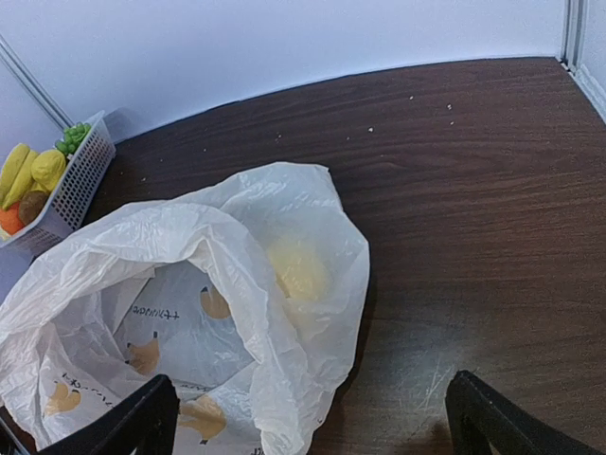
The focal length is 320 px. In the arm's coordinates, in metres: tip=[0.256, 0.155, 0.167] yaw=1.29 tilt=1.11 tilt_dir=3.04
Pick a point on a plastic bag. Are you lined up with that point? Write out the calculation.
Plastic bag: at (118, 307)
Going straight down, the gripper lands at: (384, 418)
Gap right in the picture ~ -0.324 m
Gap up in the picture ~ 0.128 m
Picture right, in the arm's axes = (cos(yaw), sin(yaw)) = (cos(1.29), sin(1.29)) = (0.277, 0.961)
Picture up, in the arm's axes = (-sin(yaw), cos(yaw)) = (-0.961, 0.277)
Move = gap right * picture right + gap up * picture up = -0.324 * (0.277, 0.961) + 0.128 * (-0.961, 0.277) = (-0.213, -0.276) m
Target = tip + move = (0.256, 0.155) + (-0.213, -0.276) = (0.043, -0.121) m
Distance to move = sqrt((-0.213)**2 + (-0.276)**2) = 0.349 m
Lined up (within 0.02 m)? 0.349 >= 0.02, so no
